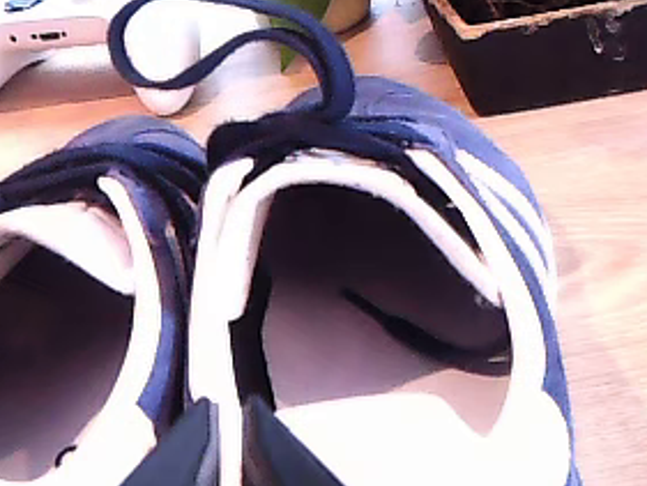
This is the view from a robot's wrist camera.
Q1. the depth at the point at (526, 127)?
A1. around 0.44 meters

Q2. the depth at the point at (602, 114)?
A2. around 0.44 meters

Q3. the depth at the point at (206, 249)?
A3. around 0.24 meters

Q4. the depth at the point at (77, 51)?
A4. around 0.59 meters

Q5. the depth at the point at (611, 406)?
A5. around 0.30 meters

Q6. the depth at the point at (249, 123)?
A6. around 0.28 meters

